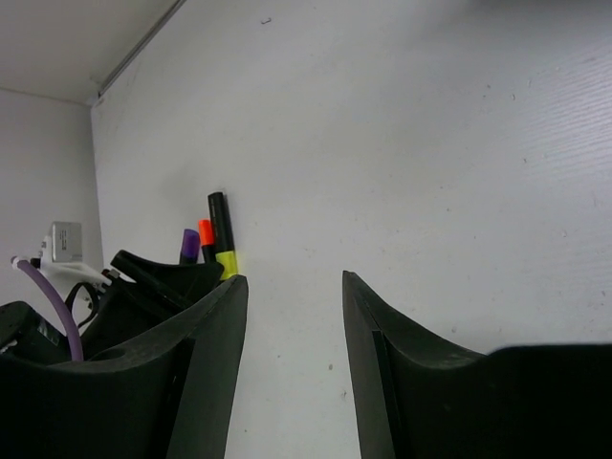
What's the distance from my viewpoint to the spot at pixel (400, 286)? 12.2 inches
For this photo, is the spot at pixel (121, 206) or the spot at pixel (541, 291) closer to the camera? The spot at pixel (541, 291)
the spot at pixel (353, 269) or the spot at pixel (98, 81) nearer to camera The spot at pixel (353, 269)
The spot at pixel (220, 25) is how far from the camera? 18.4 inches
